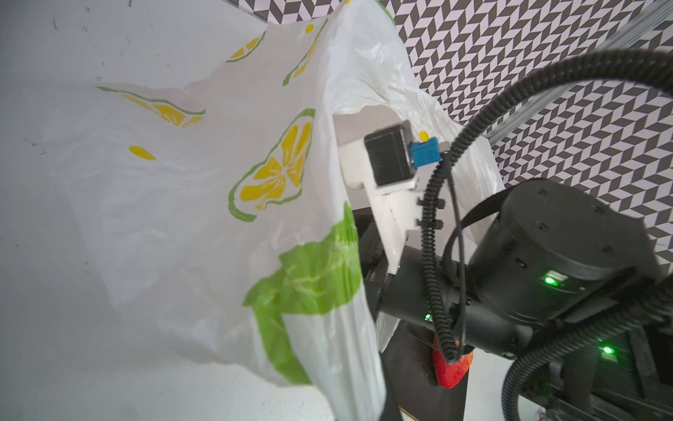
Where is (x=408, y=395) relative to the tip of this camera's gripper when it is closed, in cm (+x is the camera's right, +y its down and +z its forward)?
(7.3, 16.0, 21.5)

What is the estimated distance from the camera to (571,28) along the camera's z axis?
20.95 inches

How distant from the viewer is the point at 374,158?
0.464 ft

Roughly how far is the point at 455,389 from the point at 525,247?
31.9 centimetres

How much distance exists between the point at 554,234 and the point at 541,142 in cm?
73.6

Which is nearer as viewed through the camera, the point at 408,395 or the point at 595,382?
the point at 595,382

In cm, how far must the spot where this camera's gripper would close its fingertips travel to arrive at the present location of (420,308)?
9.7

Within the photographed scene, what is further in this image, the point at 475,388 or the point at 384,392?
the point at 475,388

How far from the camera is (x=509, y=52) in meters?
0.572

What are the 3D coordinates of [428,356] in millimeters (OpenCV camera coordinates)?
(110, 184, 347)

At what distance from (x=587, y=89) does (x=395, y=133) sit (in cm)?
76.3

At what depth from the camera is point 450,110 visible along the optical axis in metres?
0.726

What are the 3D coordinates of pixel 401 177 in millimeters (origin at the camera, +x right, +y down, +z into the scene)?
(30, -26, 143)

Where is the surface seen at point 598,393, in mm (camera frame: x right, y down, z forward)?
(155, 100, 148)

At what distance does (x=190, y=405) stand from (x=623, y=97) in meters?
0.921

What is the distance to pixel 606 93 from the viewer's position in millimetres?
553

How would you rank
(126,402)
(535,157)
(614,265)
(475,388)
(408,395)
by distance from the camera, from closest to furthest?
1. (614,265)
2. (126,402)
3. (408,395)
4. (475,388)
5. (535,157)

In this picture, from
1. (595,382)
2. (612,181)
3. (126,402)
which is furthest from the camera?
(612,181)

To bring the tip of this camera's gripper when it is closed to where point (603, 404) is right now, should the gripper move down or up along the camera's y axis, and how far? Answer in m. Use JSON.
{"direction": "down", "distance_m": 0.056}

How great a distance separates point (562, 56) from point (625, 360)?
736mm

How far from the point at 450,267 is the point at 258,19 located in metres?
0.544

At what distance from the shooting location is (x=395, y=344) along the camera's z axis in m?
0.332

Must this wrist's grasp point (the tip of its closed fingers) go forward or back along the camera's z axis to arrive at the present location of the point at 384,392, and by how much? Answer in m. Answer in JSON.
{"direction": "back", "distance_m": 0.024}

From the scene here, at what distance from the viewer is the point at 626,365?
5.72 inches

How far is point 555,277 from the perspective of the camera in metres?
0.119

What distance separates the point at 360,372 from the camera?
0.247ft

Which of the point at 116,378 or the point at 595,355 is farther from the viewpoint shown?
the point at 116,378
